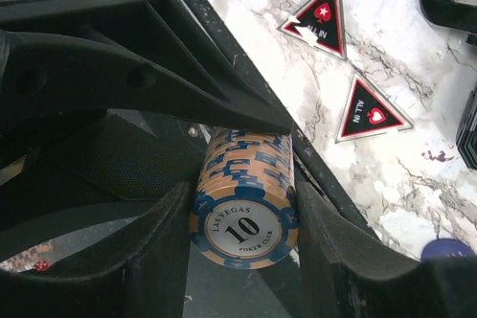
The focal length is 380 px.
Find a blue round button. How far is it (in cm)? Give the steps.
Location: (442, 247)
Edges: (423, 250), (467, 246)
Apparent size = sqrt((467 - 423)^2 + (250 - 246)^2) = 44 px
True size: about 3.9 cm
Depth = focal length * true size / apparent size = 380 * 3.9 / 44 = 33.7 cm
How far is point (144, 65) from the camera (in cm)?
11.1
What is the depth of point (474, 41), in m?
0.25
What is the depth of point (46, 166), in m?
0.14
